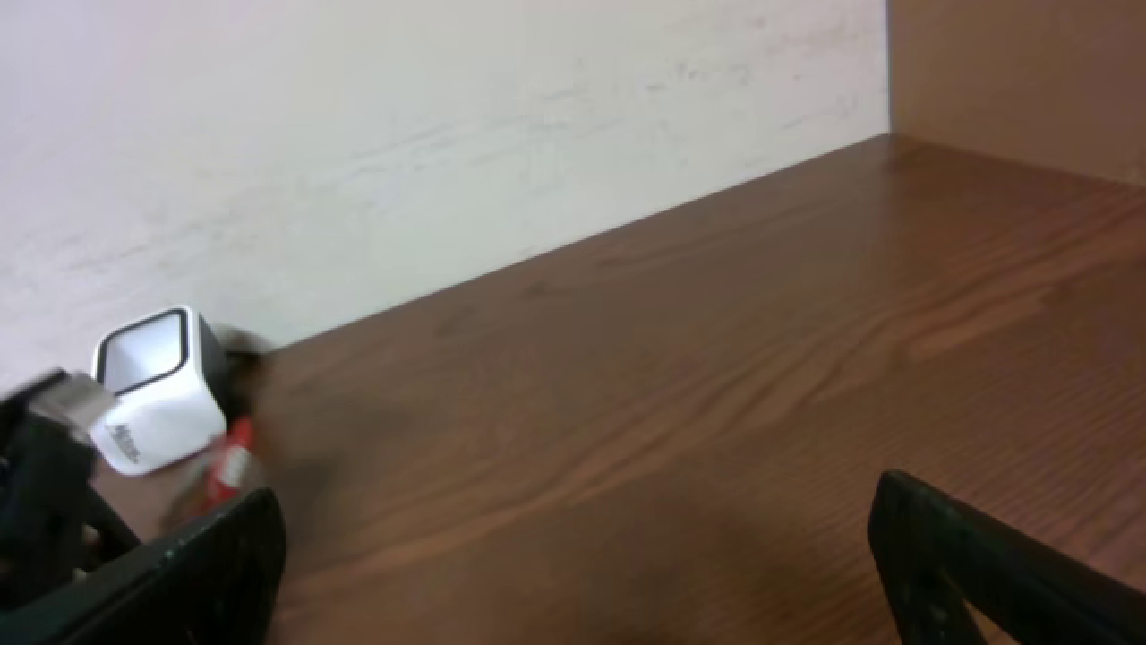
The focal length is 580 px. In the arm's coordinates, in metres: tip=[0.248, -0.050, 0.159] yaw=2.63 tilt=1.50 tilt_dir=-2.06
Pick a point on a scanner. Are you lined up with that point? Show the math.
Scanner: at (154, 395)
Where the gripper would land if lowered straight down: below the image
Offset right in the image ≈ -0.343 m
Offset up in the image ≈ 0.276 m
Image right, in the arm's axes = (cos(yaw), sin(yaw)) = (cos(2.63), sin(2.63)) = (-0.872, 0.490)
Image up, in the arm's axes = (-sin(yaw), cos(yaw)) = (-0.490, -0.872)
Move = offset right * image right + offset up * image up = -0.343 * (-0.872, 0.490) + 0.276 * (-0.490, -0.872) = (0.164, -0.409) m
New position = tip + move = (0.248, -0.050) + (0.164, -0.409) = (0.412, -0.459) m
Length of the move = sqrt(0.164^2 + (-0.409)^2) = 0.441 m
Lined up (within 0.02 m)? 0.441 >= 0.02, so no
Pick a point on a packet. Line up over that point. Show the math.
Packet: at (228, 461)
Where the gripper would land if lowered straight down: below the image
Offset right in the image ≈ -0.304 m
Offset up in the image ≈ 0.256 m
Image right, in the arm's axes = (cos(yaw), sin(yaw)) = (cos(2.63), sin(2.63)) = (-0.872, 0.490)
Image up, in the arm's axes = (-sin(yaw), cos(yaw)) = (-0.490, -0.872)
Move = offset right * image right + offset up * image up = -0.304 * (-0.872, 0.490) + 0.256 * (-0.490, -0.872) = (0.140, -0.372) m
New position = tip + move = (0.248, -0.050) + (0.140, -0.372) = (0.388, -0.422) m
Length of the move = sqrt(0.140^2 + (-0.372)^2) = 0.397 m
Lined up already (within 0.02 m)? 0.397 >= 0.02, so no
